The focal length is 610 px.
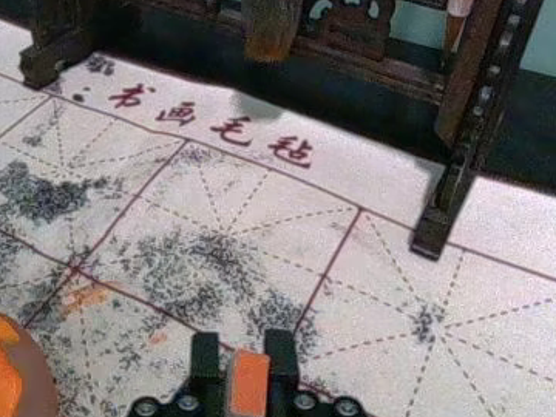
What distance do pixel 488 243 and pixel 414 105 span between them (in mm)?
102

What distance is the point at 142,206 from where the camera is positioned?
296mm

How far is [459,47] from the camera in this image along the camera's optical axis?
26.0cm

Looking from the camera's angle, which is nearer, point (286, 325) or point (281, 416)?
point (281, 416)

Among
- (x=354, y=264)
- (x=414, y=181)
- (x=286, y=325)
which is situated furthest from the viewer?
(x=414, y=181)

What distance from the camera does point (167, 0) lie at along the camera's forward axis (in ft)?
1.07

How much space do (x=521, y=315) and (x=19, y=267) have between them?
0.717 ft

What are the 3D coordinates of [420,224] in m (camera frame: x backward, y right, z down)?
(-0.279, 0.063, 0.007)

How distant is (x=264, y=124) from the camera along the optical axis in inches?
13.48

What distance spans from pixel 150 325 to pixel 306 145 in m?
0.13

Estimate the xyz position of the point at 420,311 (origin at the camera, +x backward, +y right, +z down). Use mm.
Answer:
(-267, 59, 42)

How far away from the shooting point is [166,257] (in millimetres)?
277

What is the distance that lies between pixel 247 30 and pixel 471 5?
0.10m

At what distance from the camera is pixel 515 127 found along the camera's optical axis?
353 mm

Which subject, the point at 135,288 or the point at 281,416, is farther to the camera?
the point at 135,288

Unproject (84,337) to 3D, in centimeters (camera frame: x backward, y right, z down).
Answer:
(-24.8, -8.0, 5.3)

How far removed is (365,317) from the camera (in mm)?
261

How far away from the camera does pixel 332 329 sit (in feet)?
0.84

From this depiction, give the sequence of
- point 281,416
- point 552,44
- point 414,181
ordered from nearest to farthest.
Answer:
point 281,416
point 414,181
point 552,44

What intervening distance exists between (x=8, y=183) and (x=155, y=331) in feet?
0.40

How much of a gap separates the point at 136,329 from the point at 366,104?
0.19m

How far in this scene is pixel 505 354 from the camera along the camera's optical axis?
255 mm

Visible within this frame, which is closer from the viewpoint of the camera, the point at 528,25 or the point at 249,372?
the point at 249,372
